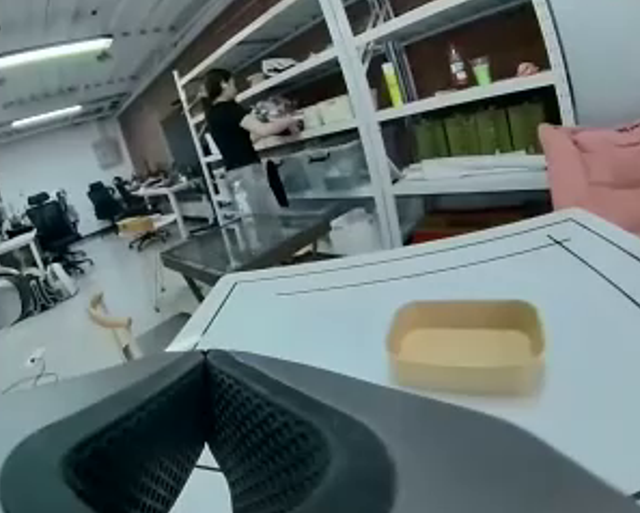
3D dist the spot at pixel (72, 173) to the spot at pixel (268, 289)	5.3 meters
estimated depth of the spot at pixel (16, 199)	3.6 meters
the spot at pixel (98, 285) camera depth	3.1 meters
